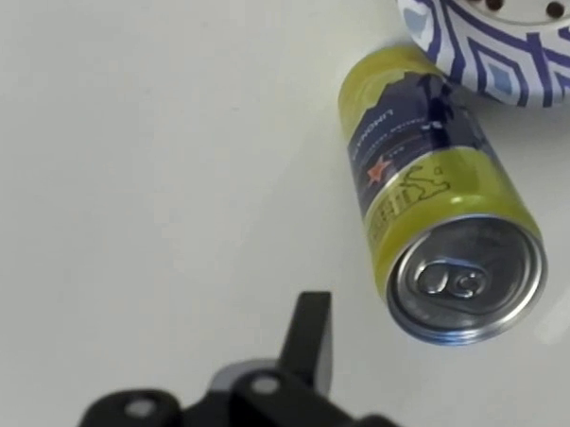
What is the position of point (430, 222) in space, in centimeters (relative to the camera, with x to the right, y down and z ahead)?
(4.4, 0.3, 20.8)

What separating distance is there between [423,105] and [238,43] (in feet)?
0.325

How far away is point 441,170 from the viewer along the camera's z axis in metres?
0.225

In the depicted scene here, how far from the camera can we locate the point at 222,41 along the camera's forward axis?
0.325m

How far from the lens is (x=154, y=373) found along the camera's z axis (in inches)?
17.22

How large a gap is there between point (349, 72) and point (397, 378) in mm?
219

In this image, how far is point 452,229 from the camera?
210mm

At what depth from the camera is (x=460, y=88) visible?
338mm

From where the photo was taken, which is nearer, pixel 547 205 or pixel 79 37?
pixel 79 37

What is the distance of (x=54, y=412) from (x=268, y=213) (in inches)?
7.80

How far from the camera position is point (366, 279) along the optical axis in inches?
15.92

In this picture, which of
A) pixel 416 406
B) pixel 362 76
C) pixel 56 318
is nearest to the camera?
pixel 362 76

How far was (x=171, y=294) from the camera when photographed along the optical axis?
0.404 meters

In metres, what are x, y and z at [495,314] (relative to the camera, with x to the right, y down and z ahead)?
(0.071, 0.034, 0.227)

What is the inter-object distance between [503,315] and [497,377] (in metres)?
0.253

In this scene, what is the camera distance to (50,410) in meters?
0.450

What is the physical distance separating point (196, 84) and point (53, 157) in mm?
79

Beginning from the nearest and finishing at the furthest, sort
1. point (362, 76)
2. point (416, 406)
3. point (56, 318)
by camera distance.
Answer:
point (362, 76)
point (56, 318)
point (416, 406)

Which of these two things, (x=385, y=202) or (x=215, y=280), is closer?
(x=385, y=202)

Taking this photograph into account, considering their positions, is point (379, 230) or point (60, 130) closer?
point (379, 230)

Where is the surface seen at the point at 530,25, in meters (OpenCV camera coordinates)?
(0.116, -0.089, 0.321)

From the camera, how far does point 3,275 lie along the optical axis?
0.392 meters

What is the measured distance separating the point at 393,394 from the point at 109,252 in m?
0.208
